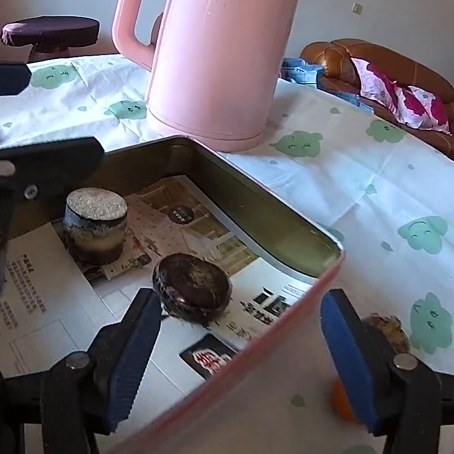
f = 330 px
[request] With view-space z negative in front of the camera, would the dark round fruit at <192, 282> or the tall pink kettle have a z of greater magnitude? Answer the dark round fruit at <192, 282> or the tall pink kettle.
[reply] the tall pink kettle
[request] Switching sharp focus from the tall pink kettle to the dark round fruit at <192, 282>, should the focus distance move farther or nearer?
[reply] nearer
